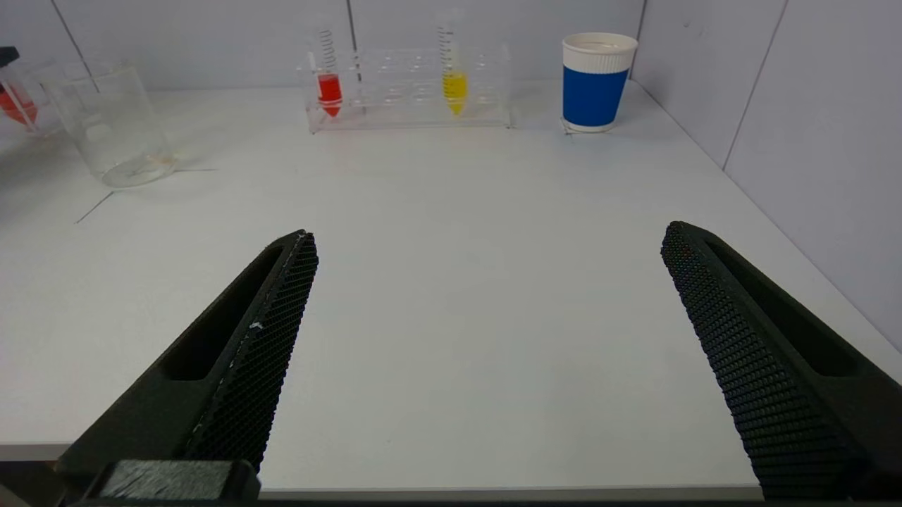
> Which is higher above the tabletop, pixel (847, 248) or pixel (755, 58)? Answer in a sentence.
Pixel (755, 58) is higher.
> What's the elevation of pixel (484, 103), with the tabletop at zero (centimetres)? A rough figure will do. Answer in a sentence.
It's 2 cm up.
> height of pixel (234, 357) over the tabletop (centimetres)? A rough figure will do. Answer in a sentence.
It's 16 cm up.
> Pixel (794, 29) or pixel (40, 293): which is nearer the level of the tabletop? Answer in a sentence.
Pixel (40, 293) is lower.
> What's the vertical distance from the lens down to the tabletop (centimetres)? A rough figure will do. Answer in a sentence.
It's 22 cm up.
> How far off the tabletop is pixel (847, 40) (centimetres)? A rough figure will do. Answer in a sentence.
It's 14 cm up.
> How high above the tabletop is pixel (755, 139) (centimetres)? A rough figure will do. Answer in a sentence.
It's 5 cm up.
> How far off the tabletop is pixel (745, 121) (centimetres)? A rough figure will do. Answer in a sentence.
Its height is 5 cm.
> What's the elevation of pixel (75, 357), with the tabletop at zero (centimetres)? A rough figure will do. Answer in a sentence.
Its height is 0 cm.
